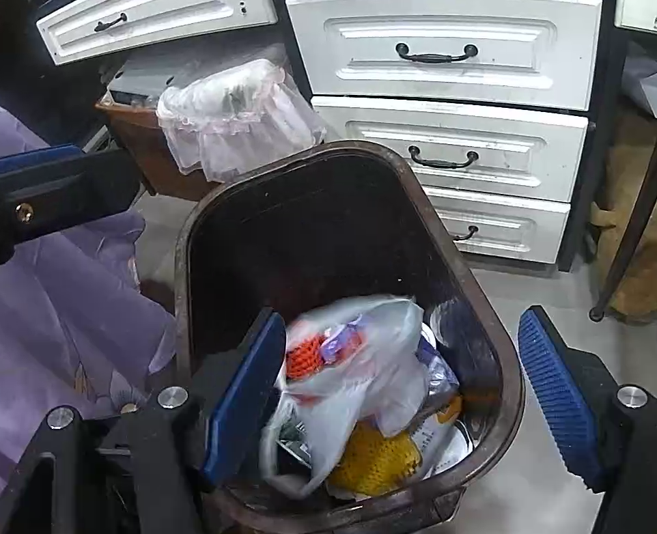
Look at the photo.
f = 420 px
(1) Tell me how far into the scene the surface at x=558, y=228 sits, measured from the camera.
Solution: 64.4 cm or so.
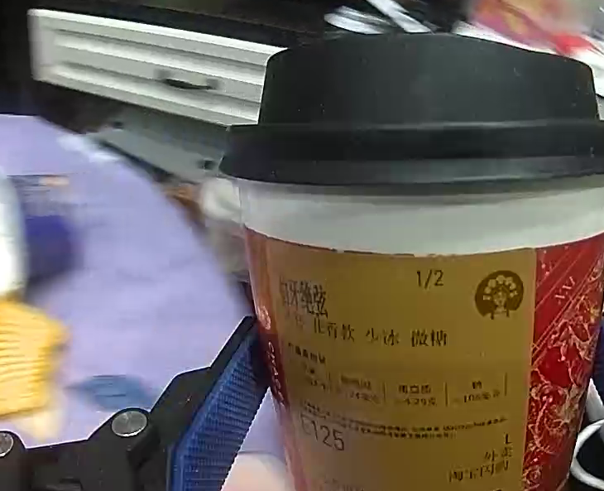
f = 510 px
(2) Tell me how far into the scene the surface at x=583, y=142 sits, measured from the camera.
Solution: 6.7 cm or so.
